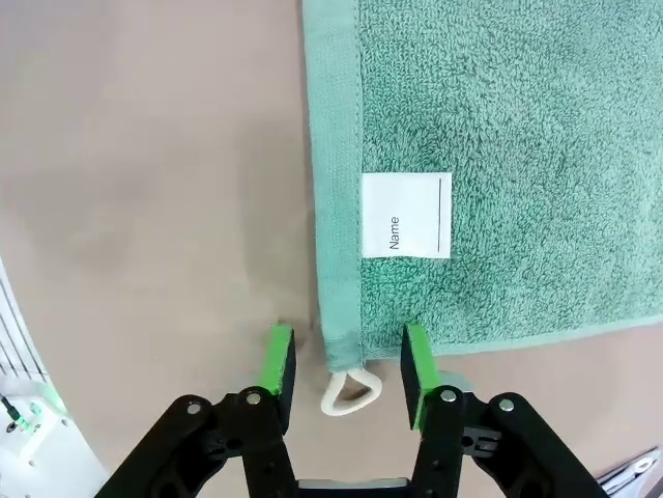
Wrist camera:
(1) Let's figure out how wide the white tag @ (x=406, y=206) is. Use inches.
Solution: 1.3
